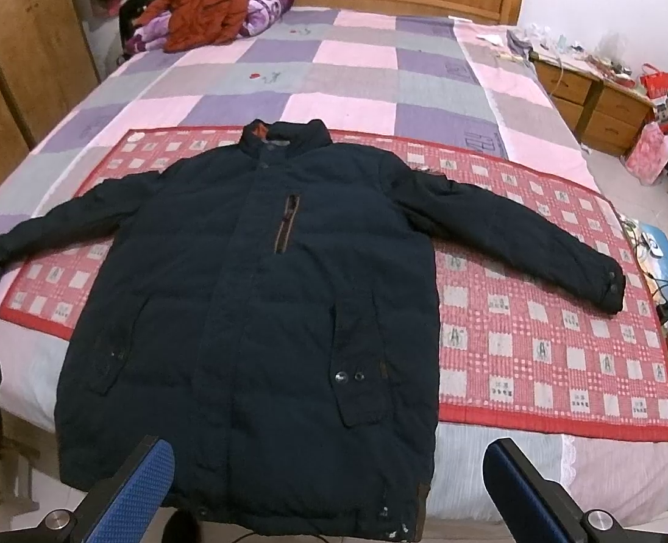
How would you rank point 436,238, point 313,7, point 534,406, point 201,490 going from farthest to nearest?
1. point 313,7
2. point 436,238
3. point 534,406
4. point 201,490

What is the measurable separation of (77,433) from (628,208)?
259.3 cm

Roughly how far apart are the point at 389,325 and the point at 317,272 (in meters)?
0.140

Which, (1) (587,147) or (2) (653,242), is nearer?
(2) (653,242)

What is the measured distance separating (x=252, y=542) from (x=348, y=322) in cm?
64.1

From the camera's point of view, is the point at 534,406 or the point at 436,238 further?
the point at 436,238

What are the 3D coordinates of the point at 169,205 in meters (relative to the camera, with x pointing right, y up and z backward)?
(-0.327, 0.142, -0.703)

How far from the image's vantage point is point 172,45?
1529mm

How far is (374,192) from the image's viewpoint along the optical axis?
28.42 inches

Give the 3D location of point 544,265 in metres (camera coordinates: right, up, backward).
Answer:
(0.398, 0.024, -0.640)

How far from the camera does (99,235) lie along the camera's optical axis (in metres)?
0.706

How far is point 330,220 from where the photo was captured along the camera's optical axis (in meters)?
0.666

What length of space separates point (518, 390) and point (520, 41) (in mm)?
2151

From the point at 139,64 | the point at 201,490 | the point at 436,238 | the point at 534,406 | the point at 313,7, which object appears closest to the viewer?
the point at 201,490

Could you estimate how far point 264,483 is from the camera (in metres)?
0.406

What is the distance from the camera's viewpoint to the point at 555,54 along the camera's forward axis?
172.0cm

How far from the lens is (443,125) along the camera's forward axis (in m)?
1.025

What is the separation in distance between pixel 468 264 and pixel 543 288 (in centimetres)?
16.4

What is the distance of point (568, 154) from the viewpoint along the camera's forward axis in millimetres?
1026

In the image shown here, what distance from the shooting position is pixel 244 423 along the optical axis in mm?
454

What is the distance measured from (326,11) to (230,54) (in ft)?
2.842

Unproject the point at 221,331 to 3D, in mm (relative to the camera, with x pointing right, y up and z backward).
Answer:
(-164, -85, -528)

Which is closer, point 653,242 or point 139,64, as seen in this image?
point 653,242
